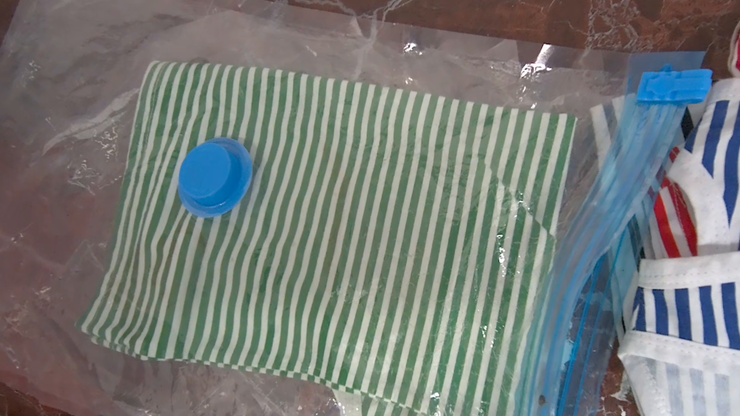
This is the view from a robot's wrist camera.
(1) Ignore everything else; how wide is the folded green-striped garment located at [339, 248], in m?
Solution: 0.189 m.
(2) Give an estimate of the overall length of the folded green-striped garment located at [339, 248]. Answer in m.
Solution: 0.293 m.
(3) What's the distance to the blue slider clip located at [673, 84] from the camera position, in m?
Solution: 0.178 m.
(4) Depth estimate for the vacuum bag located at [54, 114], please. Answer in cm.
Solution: 26.7 cm.
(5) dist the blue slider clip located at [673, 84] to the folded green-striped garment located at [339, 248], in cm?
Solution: 20.4 cm.
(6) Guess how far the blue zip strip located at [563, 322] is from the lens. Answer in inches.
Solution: 7.8 in.
